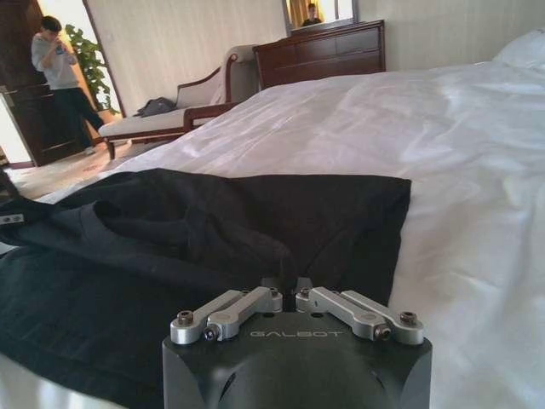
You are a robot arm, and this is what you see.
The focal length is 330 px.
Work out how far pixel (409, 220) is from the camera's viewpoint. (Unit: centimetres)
Its depth is about 36.4 centimetres.

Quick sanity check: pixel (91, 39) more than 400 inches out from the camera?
No

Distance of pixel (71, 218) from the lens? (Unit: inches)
Looks like 15.7 inches.

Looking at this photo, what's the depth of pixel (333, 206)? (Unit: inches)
About 15.2 inches.

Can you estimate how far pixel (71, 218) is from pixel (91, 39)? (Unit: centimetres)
About 513.8 centimetres apart.

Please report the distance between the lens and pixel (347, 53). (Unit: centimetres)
Its depth is about 286.7 centimetres.

